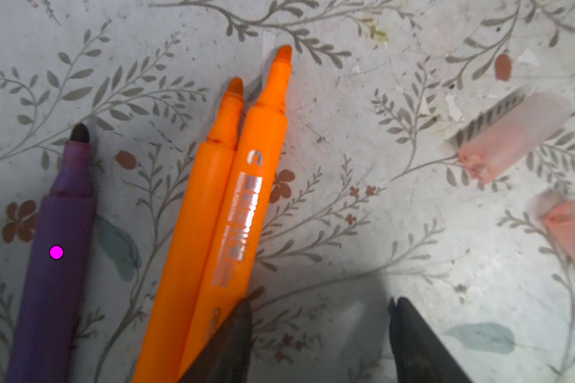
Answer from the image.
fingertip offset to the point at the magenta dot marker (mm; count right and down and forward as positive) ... (-94, -16, 12)
